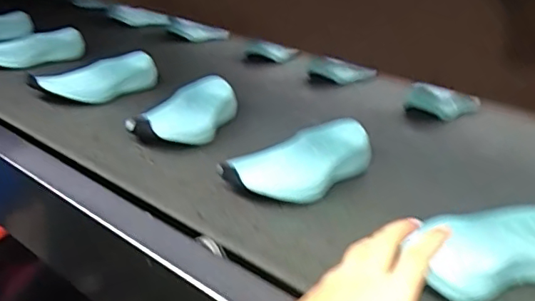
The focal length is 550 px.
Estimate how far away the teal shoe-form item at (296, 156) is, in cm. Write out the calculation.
Opposite edges: (225, 179), (361, 125)
Actual size ~ 16.1 cm
Size in the image = sqrt((361 - 225)**2 + (179 - 125)**2) = 146 px
Distance = focal length * actual size / size in the image = 550 * 16.1 / 146 = 60.7 cm
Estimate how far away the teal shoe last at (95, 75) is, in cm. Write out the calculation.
Opposite edges: (38, 86), (153, 58)
Actual size ~ 17.7 cm
Size in the image = sqrt((153 - 38)**2 + (86 - 58)**2) = 118 px
Distance = focal length * actual size / size in the image = 550 * 17.7 / 118 = 82.5 cm
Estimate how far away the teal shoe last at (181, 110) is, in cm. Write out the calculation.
Opposite edges: (140, 139), (231, 85)
Actual size ~ 13.7 cm
Size in the image = sqrt((231 - 140)**2 + (139 - 85)**2) = 106 px
Distance = focal length * actual size / size in the image = 550 * 13.7 / 106 = 71.1 cm
